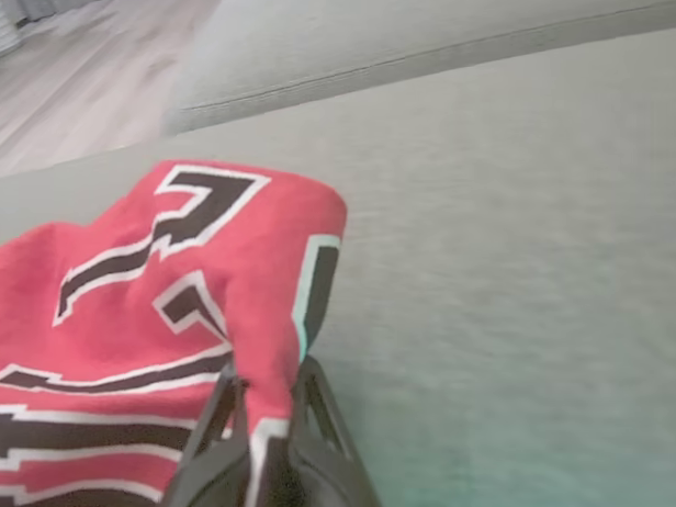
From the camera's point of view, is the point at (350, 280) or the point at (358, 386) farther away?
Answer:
the point at (350, 280)
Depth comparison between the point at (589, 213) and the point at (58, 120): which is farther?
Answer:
the point at (58, 120)
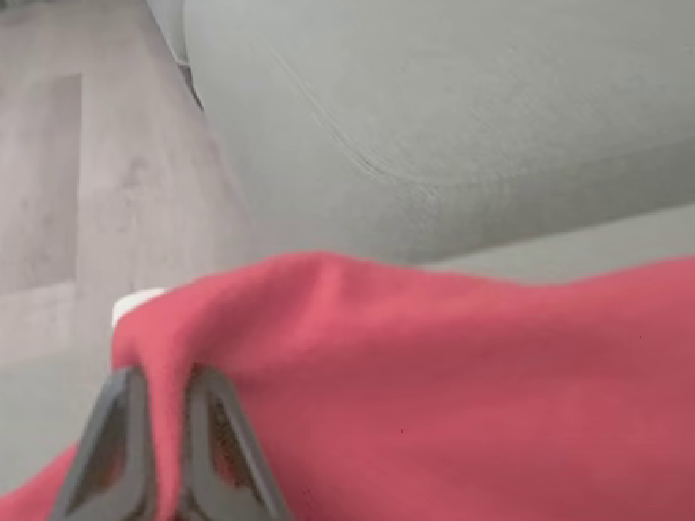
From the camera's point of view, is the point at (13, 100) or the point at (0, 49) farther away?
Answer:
the point at (0, 49)
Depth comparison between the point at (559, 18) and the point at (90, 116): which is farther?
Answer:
the point at (90, 116)
